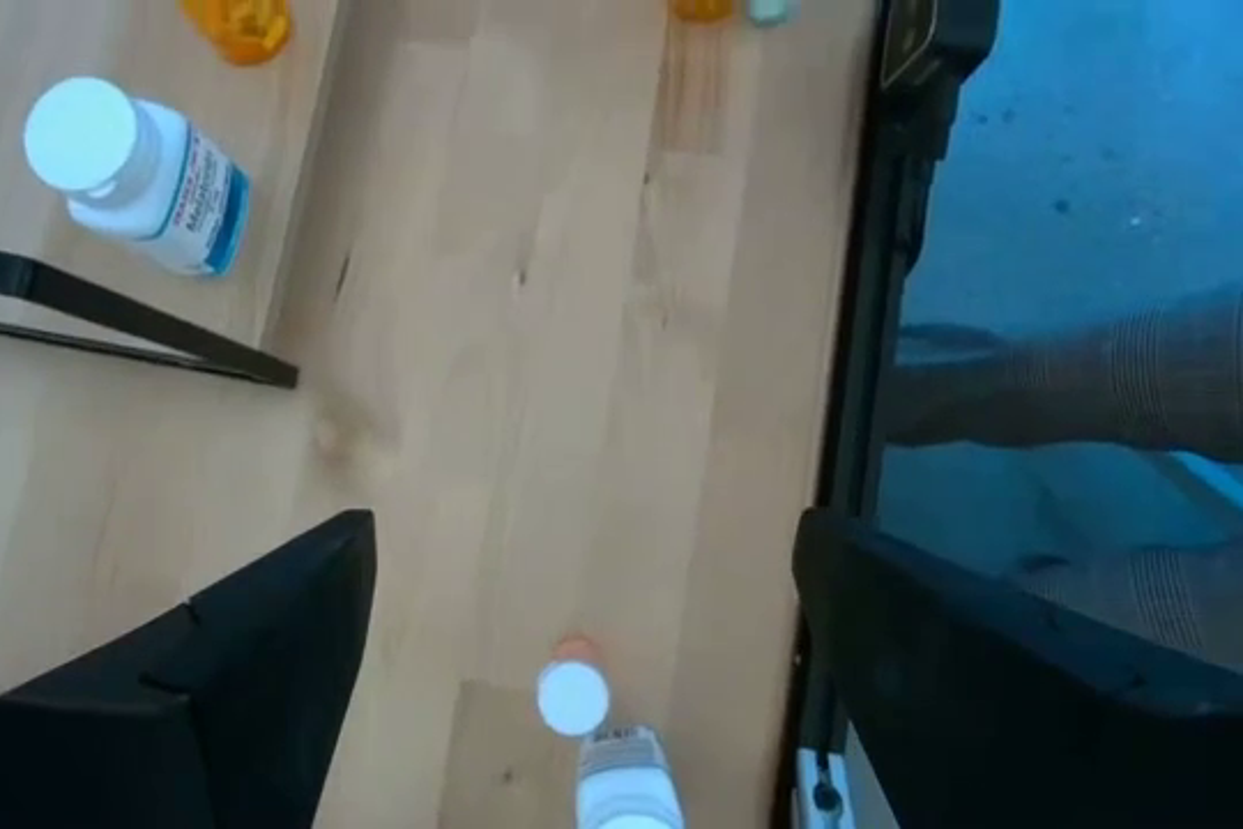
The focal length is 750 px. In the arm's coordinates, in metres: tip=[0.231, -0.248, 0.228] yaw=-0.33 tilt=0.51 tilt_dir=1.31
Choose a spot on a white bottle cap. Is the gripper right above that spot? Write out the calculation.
White bottle cap: at (84, 113)
Spot straight below the gripper: (558, 544)
Offset right in the picture ≈ -0.156 m
Offset up in the picture ≈ 0.142 m
Picture right, in the arm's axes = (cos(yaw), sin(yaw)) = (cos(-0.33), sin(-0.33)) = (0.946, -0.324)
Picture up, in the arm's axes = (-sin(yaw), cos(yaw)) = (0.324, 0.946)
Move = offset right × picture right + offset up × picture up = -0.156 × (0.946, -0.324) + 0.142 × (0.324, 0.946) = (-0.102, 0.185) m
New position = tip + move = (0.231, -0.248) + (-0.102, 0.185) = (0.129, -0.063) m
Length of the move = √((-0.102)² + 0.185²) = 0.211 m
Lined up (within 0.02 m)? 0.211 ≥ 0.02, so no
